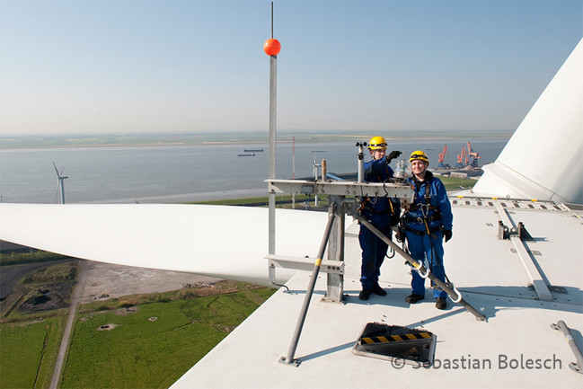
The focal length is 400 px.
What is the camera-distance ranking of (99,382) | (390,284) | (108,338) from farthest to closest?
1. (108,338)
2. (99,382)
3. (390,284)

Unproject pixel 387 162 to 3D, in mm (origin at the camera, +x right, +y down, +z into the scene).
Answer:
(1099, -370, 4535)

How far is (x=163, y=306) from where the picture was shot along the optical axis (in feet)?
75.1

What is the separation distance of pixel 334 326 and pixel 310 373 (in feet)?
2.77

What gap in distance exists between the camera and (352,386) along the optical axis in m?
2.83

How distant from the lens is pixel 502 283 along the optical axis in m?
4.98

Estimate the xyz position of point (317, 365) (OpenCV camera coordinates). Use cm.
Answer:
(20, 134, 310)

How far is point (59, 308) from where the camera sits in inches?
909

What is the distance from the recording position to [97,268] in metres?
31.8

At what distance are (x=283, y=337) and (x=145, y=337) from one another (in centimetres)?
1843

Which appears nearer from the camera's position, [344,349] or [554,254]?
[344,349]

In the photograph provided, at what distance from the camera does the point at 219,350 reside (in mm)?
3270

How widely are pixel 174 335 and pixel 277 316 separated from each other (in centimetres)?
1750

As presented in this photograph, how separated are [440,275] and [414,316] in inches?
30.0

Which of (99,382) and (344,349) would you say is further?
(99,382)

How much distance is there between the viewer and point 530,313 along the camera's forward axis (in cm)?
409

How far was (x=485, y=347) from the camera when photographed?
11.1 feet

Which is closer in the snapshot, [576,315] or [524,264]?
[576,315]

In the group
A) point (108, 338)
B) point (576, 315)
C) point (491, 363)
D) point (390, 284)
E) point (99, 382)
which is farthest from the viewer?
point (108, 338)

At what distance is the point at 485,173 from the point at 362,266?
27.5ft

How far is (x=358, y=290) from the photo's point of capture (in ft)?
15.5

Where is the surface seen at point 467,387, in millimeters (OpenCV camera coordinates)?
(1245, 1365, 2805)

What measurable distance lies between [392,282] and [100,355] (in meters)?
17.5
